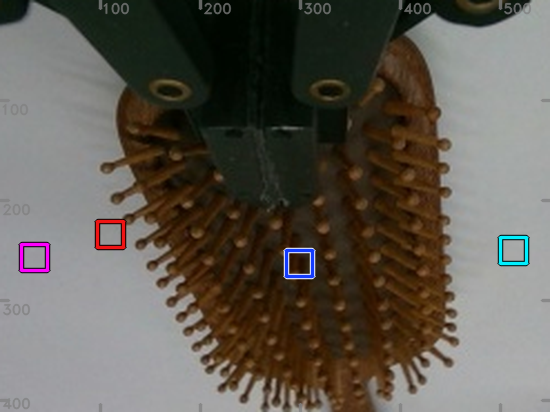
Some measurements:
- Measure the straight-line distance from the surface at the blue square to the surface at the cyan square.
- 7.8cm
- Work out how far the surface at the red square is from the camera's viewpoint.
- Roughly 16.8cm.
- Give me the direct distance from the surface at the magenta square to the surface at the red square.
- Just about 3.0cm.
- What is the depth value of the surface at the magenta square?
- Its depth is about 17.6cm.
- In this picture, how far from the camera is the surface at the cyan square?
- I'd estimate 16.6cm.
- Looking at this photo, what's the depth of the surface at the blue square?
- The camera is 15.3cm from the surface at the blue square.
